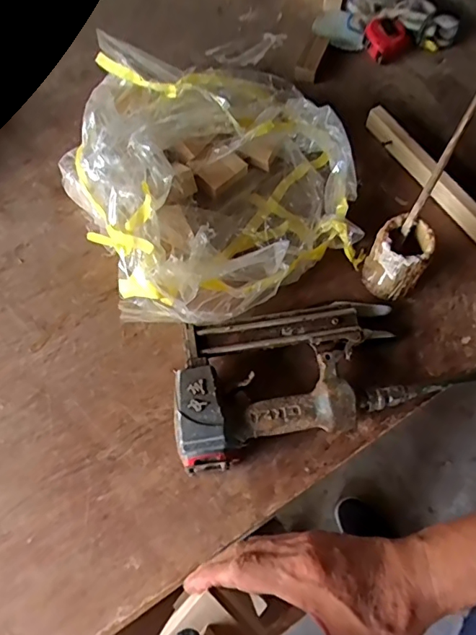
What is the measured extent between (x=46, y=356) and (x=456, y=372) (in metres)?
0.484

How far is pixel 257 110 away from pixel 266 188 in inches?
3.89

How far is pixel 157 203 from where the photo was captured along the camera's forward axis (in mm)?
543

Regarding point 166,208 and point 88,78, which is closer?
point 166,208

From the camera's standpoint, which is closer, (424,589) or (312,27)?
(424,589)

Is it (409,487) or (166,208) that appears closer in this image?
(166,208)

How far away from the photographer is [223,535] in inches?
20.07

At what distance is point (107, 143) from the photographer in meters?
0.564

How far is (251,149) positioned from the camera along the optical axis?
667 mm

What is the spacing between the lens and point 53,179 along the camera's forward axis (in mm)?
679

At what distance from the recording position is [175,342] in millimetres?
602

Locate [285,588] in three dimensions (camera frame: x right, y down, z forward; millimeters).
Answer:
(32, 182, 333)

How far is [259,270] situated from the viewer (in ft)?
1.988

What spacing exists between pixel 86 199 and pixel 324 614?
509mm

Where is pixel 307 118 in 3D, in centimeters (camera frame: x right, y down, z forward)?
(8.7, -24.8, 61.9)

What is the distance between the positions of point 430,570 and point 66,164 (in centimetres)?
57.5

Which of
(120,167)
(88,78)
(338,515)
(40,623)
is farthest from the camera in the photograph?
(338,515)

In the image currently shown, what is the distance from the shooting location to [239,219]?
2.108ft

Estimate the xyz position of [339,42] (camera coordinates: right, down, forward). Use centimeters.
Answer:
(16.1, -43.7, 78.8)

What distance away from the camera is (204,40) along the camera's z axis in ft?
2.554

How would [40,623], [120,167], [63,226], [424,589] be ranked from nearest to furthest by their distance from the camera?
[424,589] < [40,623] < [120,167] < [63,226]

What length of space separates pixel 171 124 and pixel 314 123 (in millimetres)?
190

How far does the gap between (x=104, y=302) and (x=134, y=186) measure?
14.7 cm
